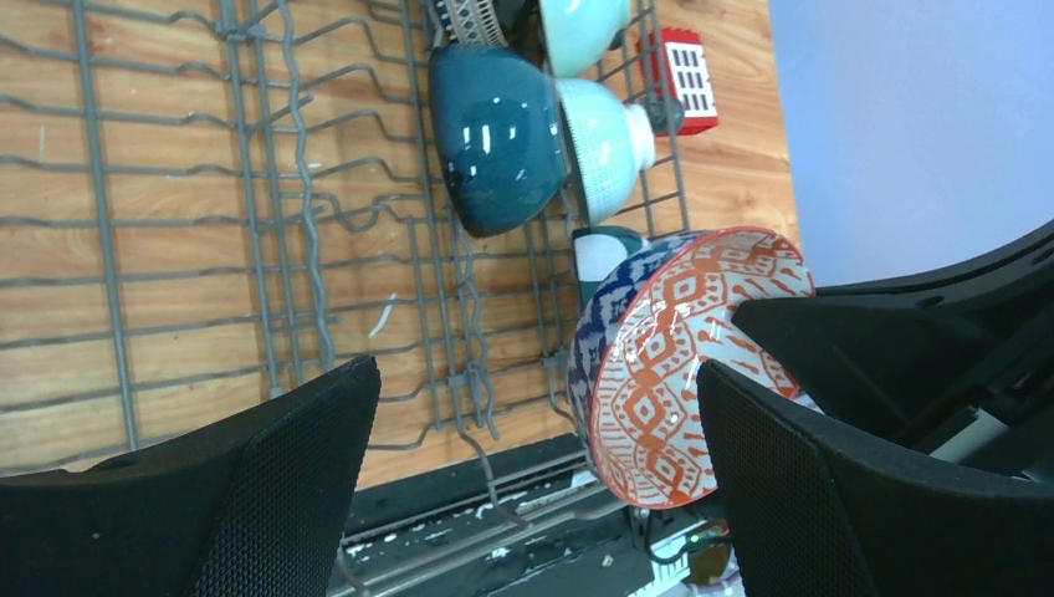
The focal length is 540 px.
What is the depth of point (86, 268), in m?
0.27
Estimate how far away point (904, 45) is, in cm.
60.9
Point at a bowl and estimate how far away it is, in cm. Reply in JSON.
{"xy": [656, 326], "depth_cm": 24.7}
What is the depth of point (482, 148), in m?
0.30
